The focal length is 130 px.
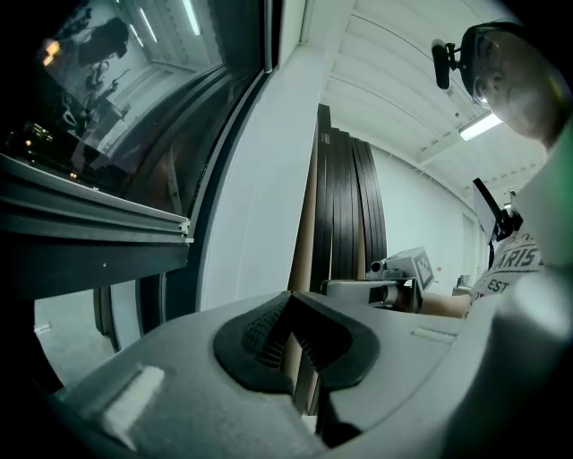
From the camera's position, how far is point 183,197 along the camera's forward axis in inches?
10.48

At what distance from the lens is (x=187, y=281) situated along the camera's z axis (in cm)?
31.3

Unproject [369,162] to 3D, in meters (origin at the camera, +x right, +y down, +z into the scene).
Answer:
(0.433, -0.345, 0.607)

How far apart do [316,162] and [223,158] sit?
0.318 metres

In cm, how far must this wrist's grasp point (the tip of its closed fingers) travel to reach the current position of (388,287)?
13.0

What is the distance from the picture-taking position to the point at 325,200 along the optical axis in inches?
17.61

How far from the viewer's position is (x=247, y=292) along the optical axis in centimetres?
35.2

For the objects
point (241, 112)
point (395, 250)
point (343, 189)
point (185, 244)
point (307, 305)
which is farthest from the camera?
point (395, 250)

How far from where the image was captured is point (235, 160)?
387 mm

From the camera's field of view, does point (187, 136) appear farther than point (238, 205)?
No

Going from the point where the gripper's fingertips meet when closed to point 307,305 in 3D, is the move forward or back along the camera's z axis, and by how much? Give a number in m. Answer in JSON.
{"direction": "back", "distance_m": 0.021}

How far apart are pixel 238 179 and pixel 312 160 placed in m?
0.274

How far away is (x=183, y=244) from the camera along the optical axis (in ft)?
0.972

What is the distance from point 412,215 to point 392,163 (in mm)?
830

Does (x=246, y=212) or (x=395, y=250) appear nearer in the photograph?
(x=246, y=212)

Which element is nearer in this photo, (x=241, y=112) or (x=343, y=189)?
(x=241, y=112)

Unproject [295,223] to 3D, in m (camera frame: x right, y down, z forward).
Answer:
(0.025, -0.013, 0.380)

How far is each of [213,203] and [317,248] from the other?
339mm

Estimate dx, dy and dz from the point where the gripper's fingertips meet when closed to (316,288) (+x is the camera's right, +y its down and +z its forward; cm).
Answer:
(8.7, 14.1, 30.1)

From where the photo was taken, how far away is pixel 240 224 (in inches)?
14.52

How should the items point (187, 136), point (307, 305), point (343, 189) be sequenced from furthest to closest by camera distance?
point (343, 189) > point (187, 136) > point (307, 305)

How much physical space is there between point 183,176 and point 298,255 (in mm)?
381

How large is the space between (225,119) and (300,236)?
0.438 m

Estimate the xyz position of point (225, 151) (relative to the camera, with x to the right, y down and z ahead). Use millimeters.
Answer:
(-186, -232, 354)

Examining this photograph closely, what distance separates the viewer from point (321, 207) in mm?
443

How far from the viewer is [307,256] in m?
0.422

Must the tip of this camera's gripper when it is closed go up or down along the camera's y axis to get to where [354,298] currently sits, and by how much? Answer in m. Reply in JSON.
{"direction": "down", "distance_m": 0.032}
